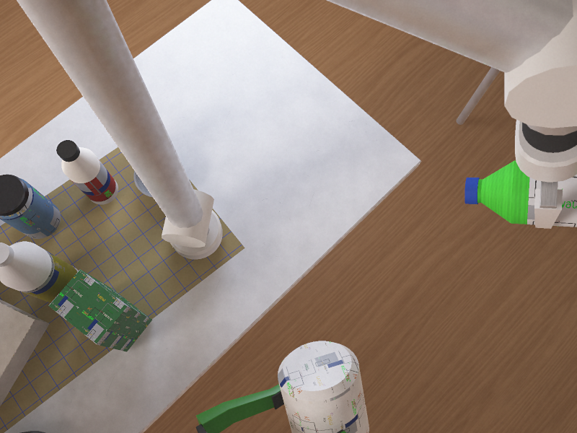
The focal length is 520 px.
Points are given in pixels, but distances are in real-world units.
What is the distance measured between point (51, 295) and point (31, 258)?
10.5 cm

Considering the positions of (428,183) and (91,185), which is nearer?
(91,185)

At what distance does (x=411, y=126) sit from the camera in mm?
1850

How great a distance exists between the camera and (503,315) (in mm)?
1645

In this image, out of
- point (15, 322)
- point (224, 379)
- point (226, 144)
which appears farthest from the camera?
point (224, 379)

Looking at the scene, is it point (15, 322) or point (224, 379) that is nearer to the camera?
point (15, 322)

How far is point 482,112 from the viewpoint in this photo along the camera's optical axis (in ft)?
6.147

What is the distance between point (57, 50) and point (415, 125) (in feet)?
5.289

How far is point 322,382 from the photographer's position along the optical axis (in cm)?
46.2

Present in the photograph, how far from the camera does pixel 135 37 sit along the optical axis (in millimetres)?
1945

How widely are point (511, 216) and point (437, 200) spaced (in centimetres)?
124.9

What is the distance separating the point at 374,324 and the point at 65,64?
138.6 cm

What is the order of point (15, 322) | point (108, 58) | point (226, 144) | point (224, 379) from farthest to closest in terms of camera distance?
point (224, 379)
point (226, 144)
point (15, 322)
point (108, 58)

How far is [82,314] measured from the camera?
2.345ft

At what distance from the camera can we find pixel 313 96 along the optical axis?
3.285ft

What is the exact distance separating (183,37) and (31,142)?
13.99 inches

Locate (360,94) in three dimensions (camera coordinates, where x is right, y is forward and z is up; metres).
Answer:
(0.261, 1.887, 0.443)

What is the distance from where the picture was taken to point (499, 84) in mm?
1912

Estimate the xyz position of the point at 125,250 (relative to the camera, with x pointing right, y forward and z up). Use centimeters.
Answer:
(-28.2, 89.7, -5.9)

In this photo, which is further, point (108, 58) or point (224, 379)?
point (224, 379)

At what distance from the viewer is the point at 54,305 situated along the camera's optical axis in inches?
28.26

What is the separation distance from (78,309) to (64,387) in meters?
0.192

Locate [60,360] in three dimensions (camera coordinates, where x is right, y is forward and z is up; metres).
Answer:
(-0.369, 0.838, -0.233)
